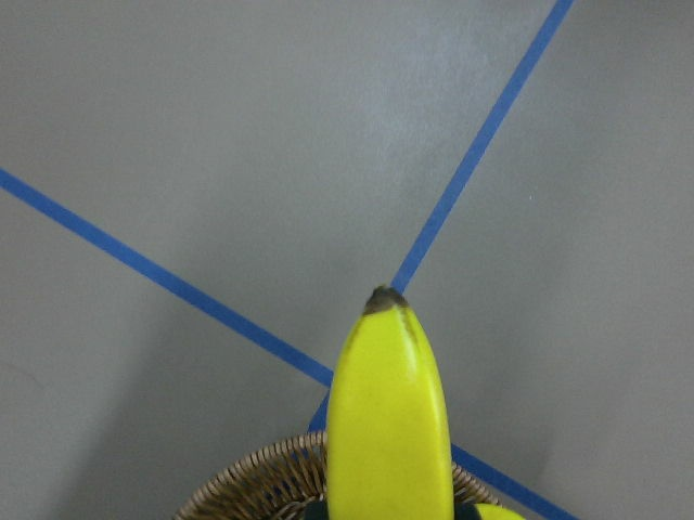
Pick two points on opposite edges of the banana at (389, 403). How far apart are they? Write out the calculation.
True size ≈ 3.2 cm
Edges: (329, 403), (444, 403)
Size in pixels = 444 - 329 = 115 px
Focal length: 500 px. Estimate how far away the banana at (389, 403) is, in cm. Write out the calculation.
Distance from the camera = focal length · true size / size in pixels = 500 · 3.2 / 115 = 13.9 cm
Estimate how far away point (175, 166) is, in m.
0.324
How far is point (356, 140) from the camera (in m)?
0.334
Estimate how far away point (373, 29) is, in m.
0.343
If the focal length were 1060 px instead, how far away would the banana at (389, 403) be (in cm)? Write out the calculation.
Distance from the camera = focal length · true size / size in pixels = 1060 · 3.2 / 115 = 29.5 cm
